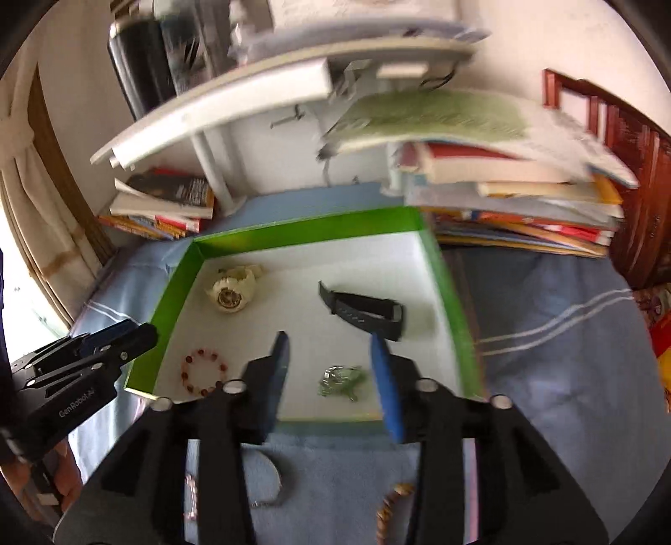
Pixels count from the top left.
1. What distance separates the surface at x=360, y=389 from the green box at x=455, y=302?
(1) 4.3 inches
(2) 7.2 inches
(1) 4.3 inches
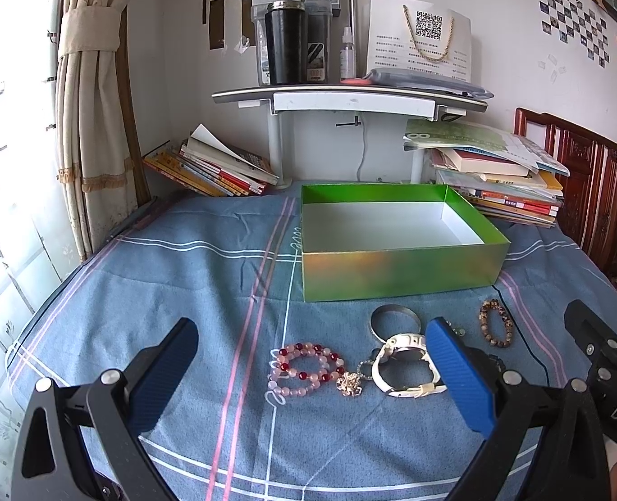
2. What distance separates the surface at x=231, y=267 from the empty green box at x=401, y=270?
(1) 31.9 inches
(2) 17.3 inches
(3) 9.4 inches
(4) 58.8 inches
(3) 9.4 inches
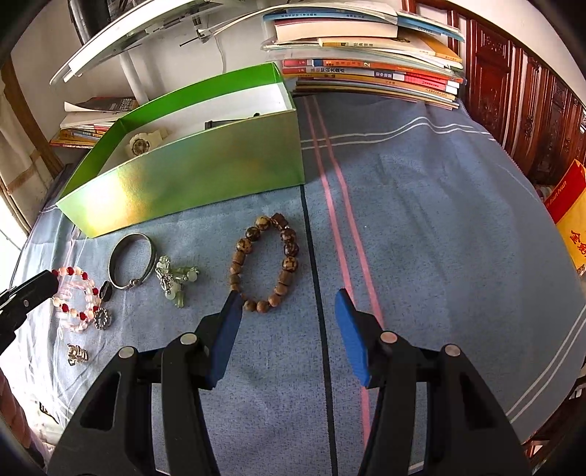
3. What distance separates the blue striped cloth at x=421, y=227 from the green box at x=190, y=175?
(1) 3.6 inches
(2) 7.5 inches
(2) 7.5 inches
